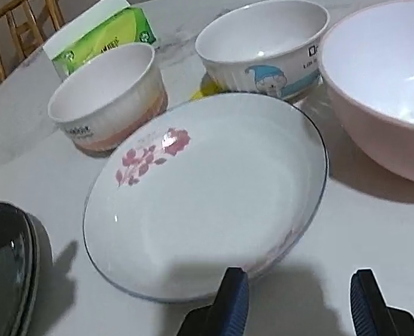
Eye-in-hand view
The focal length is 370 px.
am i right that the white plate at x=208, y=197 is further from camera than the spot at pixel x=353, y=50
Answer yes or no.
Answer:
yes
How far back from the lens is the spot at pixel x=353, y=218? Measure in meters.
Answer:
It's 0.209 m away.
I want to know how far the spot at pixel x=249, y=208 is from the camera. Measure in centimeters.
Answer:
Looks like 24.3 cm.
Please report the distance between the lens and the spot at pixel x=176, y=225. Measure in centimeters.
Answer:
I'd estimate 25.6 cm.
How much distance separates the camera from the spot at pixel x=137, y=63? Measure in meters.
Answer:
That's 0.357 m.
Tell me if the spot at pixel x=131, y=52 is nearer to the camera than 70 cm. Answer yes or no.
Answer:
yes
